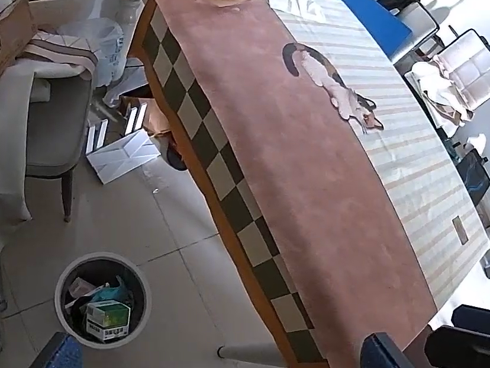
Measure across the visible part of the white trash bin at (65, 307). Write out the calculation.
Real size ≈ 24.5 cm
Edge pixels: (90, 253), (115, 347)
Apparent size = √((115 - 90)² + (347 - 253)²) = 97 px
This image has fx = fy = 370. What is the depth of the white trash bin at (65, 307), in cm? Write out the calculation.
Distance = focal length × real size / apparent size = 370 × 24.5 / 97 = 93.5 cm
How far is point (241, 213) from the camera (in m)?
0.68
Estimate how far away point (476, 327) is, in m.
0.19
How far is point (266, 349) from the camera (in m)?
0.89
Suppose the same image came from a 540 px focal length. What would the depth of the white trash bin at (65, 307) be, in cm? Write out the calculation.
Distance = focal length × real size / apparent size = 540 × 24.5 / 97 = 136.4 cm
